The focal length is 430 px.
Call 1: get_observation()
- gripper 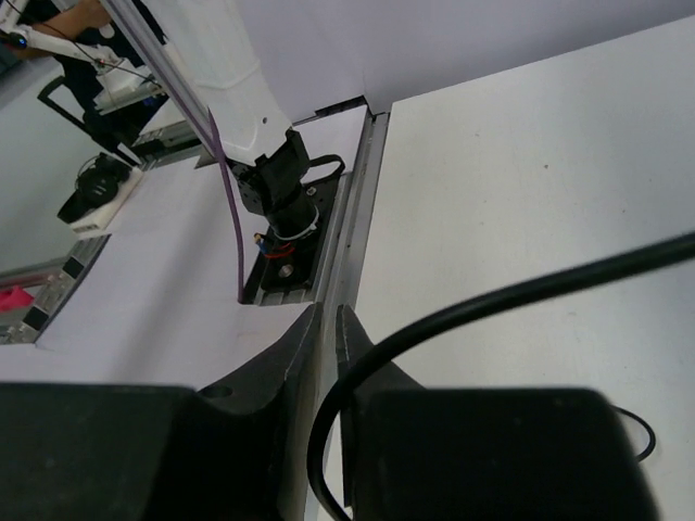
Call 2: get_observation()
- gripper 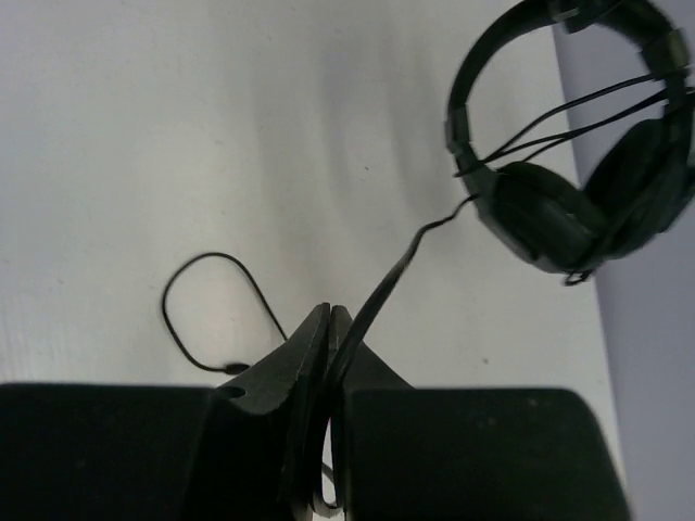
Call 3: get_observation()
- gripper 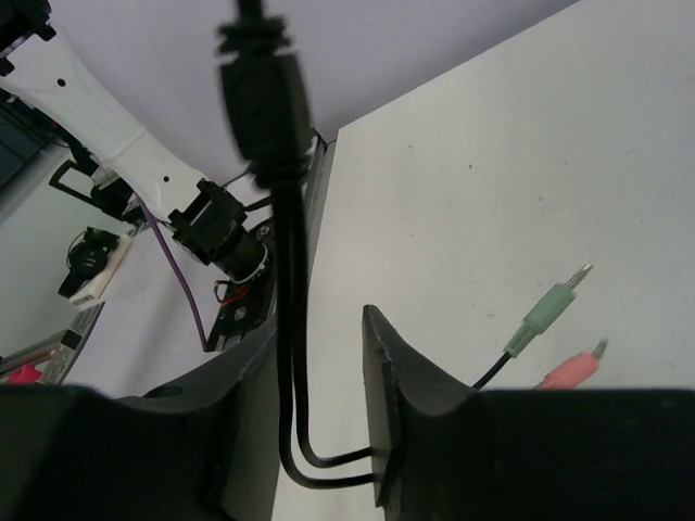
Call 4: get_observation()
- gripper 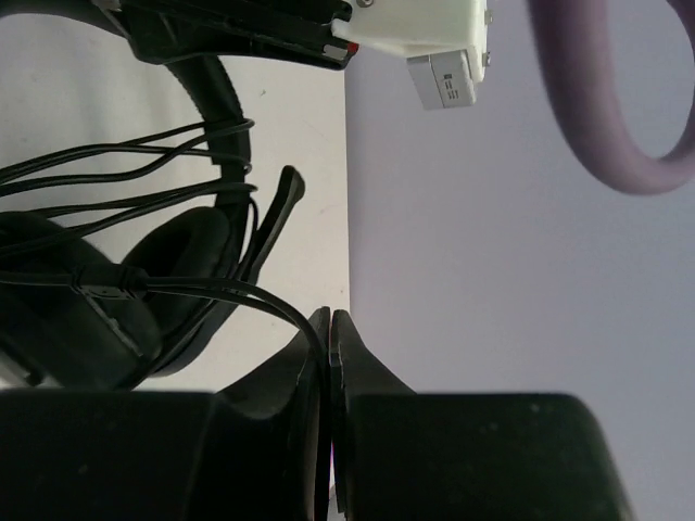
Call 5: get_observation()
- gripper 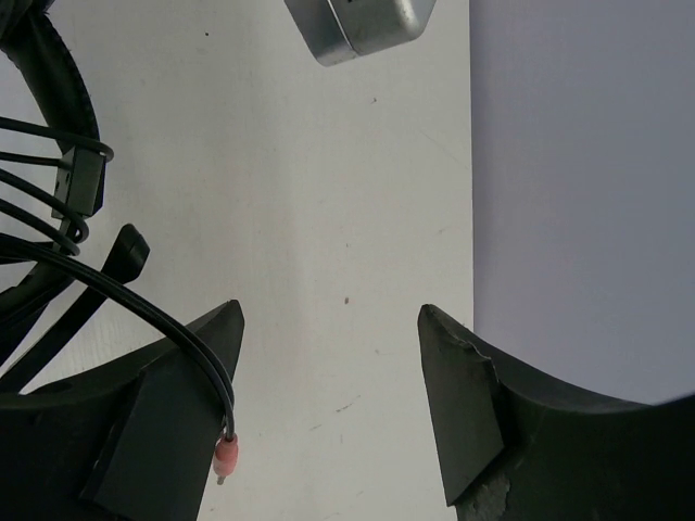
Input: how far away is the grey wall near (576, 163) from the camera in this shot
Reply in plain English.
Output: It's about 45.8cm away.
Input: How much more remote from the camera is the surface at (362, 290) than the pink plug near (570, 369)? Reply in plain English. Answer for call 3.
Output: Just about 17.2cm.
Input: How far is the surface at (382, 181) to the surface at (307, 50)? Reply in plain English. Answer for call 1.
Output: About 29.7cm apart.
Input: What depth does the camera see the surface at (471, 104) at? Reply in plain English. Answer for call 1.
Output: Close to 62.0cm.
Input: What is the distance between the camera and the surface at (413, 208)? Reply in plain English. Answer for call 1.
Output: Looks like 52.1cm.
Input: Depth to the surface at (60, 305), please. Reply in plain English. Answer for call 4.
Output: The camera is 17.7cm from the surface at (60, 305).
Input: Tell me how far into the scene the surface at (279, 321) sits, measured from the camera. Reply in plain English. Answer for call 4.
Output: Roughly 52.0cm.
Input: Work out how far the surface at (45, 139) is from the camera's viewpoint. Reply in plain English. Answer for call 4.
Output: It's roughly 28.2cm from the lens.
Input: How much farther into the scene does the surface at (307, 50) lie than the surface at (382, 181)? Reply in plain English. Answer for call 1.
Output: Depth difference is 12.3cm.
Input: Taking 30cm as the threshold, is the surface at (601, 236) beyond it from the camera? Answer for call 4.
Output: Yes
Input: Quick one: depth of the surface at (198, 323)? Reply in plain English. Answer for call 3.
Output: About 54.1cm from the camera.
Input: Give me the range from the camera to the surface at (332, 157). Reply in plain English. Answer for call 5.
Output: Looks like 40.5cm.
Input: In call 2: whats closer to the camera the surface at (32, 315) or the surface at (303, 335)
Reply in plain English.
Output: Going with the surface at (303, 335).
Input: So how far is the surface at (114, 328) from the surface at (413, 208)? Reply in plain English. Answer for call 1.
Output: I'd say 45.4cm.
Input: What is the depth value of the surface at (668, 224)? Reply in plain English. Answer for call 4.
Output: Around 44.6cm.
